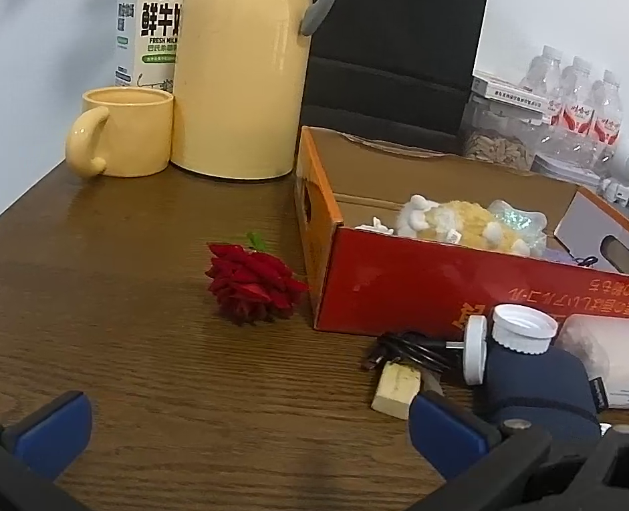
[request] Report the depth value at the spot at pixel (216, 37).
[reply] 17.1 inches
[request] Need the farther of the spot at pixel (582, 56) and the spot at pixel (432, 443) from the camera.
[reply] the spot at pixel (582, 56)
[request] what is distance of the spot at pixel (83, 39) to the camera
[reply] 25.4 inches
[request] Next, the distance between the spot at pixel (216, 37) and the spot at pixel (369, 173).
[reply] 7.8 inches
